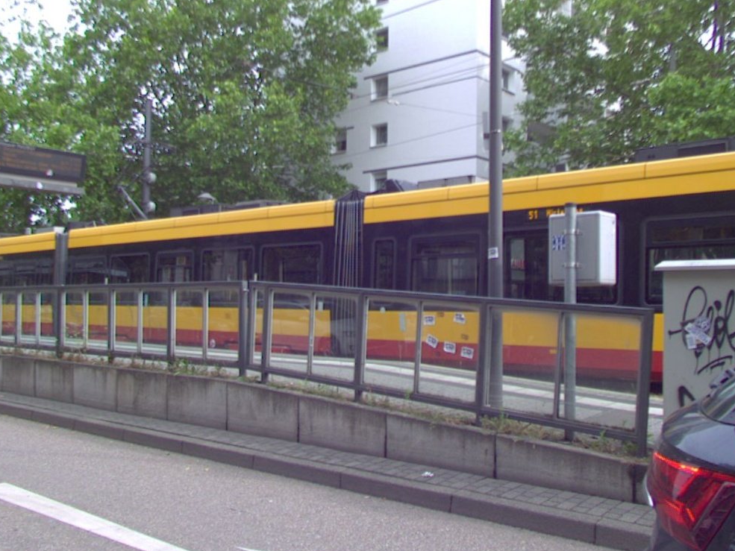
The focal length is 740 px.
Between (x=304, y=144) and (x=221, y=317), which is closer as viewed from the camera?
(x=221, y=317)

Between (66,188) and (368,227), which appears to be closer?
(66,188)

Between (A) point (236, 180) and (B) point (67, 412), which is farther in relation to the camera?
(A) point (236, 180)

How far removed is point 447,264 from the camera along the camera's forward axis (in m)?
12.8

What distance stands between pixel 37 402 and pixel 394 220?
6736 mm

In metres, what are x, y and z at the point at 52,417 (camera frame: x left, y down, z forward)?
(3.62, 1.59, 8.44)

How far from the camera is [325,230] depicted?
14.6m

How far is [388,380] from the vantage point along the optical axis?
24.0ft

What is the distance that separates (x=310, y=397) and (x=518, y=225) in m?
6.42

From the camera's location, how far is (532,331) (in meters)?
11.6

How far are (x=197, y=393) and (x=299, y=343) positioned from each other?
7.42 meters

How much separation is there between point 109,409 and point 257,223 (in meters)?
7.79

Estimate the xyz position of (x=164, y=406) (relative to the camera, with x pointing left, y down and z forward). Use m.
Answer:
(2.15, 1.35, 7.82)

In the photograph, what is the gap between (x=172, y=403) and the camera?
7715 millimetres

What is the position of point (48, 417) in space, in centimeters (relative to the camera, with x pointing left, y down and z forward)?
(369, 160, 848)

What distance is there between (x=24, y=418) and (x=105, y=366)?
1191 millimetres

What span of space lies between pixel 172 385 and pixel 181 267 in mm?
14130

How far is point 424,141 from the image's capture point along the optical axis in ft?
137

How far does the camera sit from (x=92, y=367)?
348 inches

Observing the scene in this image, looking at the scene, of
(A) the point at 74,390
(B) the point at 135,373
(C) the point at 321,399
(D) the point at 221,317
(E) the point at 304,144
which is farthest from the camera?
(E) the point at 304,144

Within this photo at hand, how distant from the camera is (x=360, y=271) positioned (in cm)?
1415

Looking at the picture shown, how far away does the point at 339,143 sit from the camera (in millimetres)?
46428

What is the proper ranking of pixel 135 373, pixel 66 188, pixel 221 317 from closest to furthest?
pixel 135 373 < pixel 66 188 < pixel 221 317
